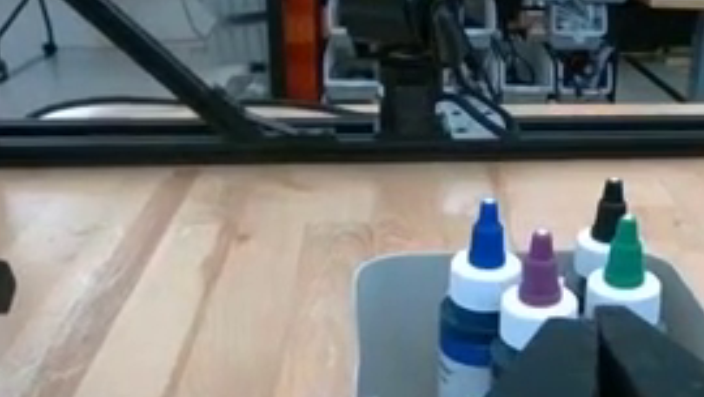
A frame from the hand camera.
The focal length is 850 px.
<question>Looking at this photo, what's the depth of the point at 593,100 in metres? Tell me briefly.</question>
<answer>Roughly 2.17 meters.</answer>
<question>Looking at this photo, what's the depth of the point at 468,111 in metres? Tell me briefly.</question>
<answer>Roughly 0.75 meters.</answer>
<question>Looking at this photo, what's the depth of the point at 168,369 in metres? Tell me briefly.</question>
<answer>Roughly 0.45 meters.</answer>
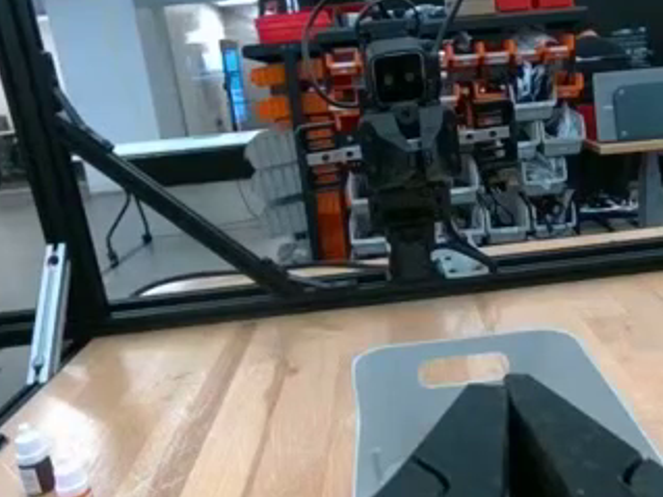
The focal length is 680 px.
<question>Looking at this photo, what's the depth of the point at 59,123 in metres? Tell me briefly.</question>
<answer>Roughly 0.72 meters.</answer>
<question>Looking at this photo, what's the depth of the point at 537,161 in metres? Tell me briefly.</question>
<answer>Roughly 2.15 meters.</answer>
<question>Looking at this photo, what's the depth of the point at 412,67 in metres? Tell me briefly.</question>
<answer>Roughly 0.57 meters.</answer>
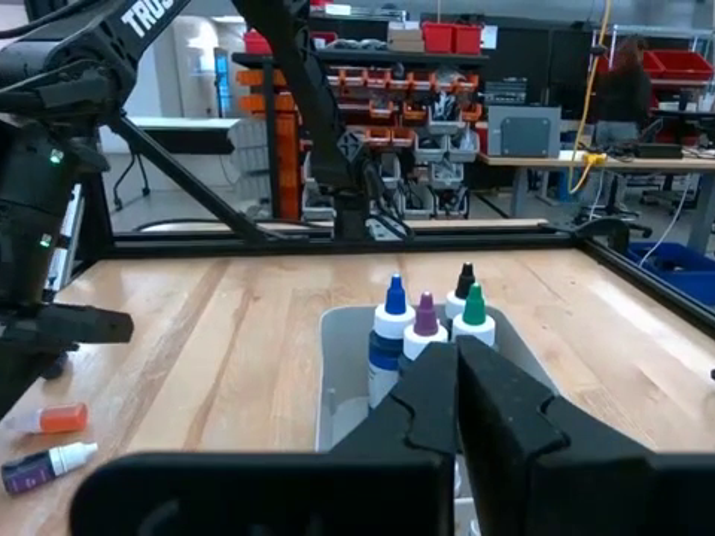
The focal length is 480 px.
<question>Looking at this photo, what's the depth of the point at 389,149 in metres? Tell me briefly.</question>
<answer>Roughly 2.20 meters.</answer>
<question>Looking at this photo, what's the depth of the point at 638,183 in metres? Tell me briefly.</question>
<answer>Roughly 3.76 meters.</answer>
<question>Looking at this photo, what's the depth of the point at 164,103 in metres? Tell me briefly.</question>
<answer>Roughly 4.58 meters.</answer>
